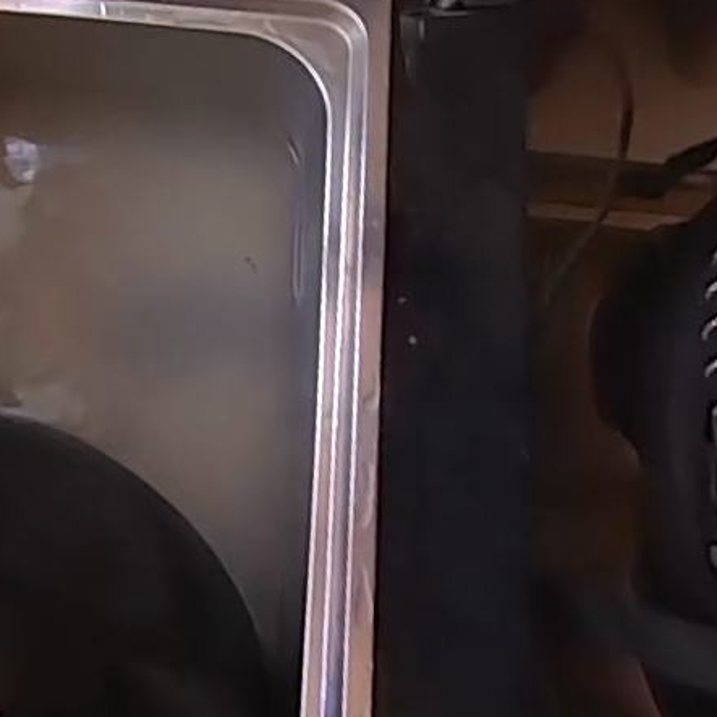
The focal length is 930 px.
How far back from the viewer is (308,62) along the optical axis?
58.0 centimetres

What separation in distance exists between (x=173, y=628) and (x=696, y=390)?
265mm

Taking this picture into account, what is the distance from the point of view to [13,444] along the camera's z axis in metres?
0.53

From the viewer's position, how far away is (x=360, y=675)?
494mm

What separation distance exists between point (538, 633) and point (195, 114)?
0.42m

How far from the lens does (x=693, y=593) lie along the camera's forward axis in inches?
17.23

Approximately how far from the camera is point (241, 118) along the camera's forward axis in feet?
2.24

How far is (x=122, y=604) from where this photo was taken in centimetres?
46.0

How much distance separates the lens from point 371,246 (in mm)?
549

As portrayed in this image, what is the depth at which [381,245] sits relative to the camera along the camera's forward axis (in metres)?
0.55

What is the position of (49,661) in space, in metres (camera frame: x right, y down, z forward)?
(-0.137, 0.131, 0.407)

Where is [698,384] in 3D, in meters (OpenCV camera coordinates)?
(0.126, 0.007, 0.387)

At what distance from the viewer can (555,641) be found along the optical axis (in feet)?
1.85

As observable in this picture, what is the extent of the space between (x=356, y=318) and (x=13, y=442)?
0.21 meters

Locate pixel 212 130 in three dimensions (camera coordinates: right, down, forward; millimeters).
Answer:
(-112, -175, 684)
